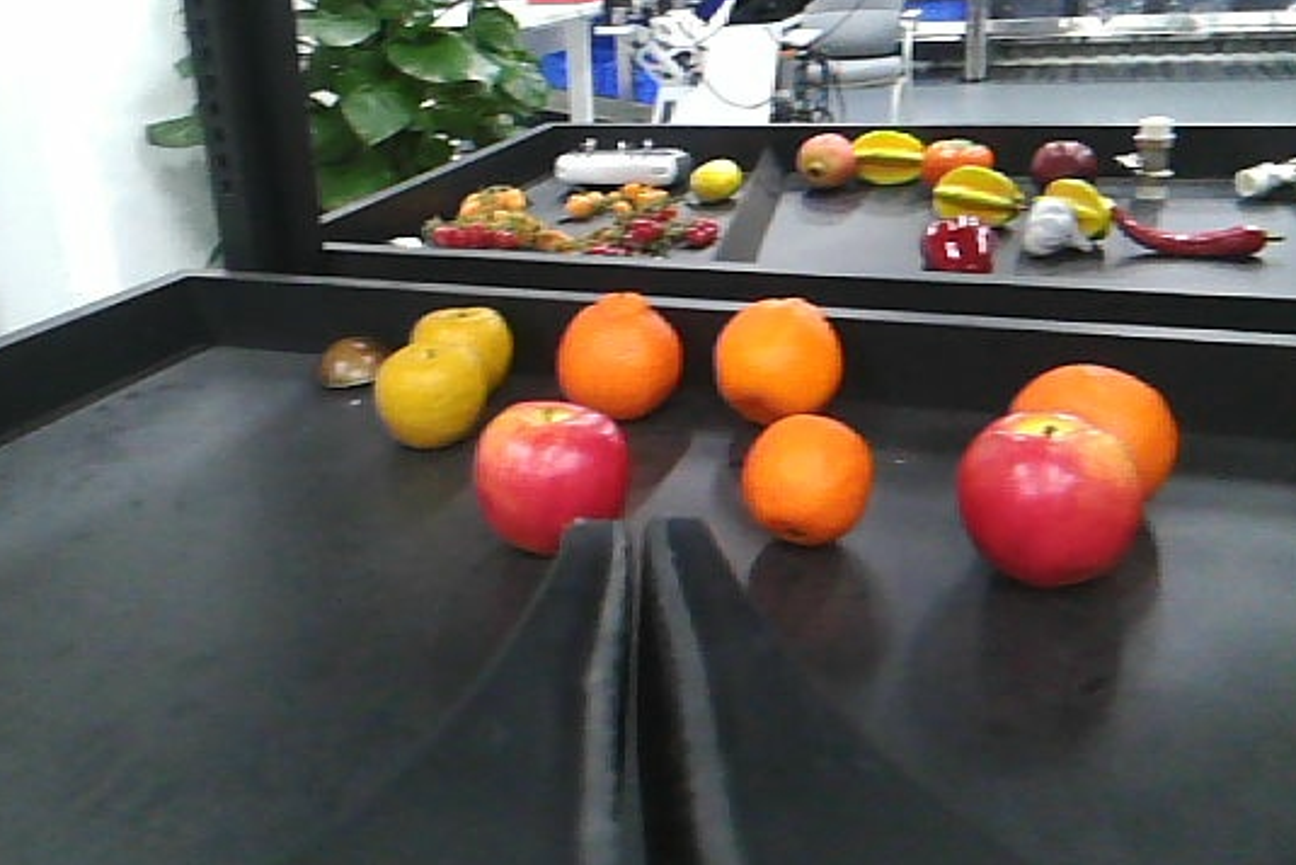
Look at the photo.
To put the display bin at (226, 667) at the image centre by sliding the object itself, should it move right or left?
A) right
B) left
A)
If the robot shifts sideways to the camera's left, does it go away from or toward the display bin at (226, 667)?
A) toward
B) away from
A)
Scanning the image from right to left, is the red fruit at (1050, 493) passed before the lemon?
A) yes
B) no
A)
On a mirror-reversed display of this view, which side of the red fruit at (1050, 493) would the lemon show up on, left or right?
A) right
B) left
A)
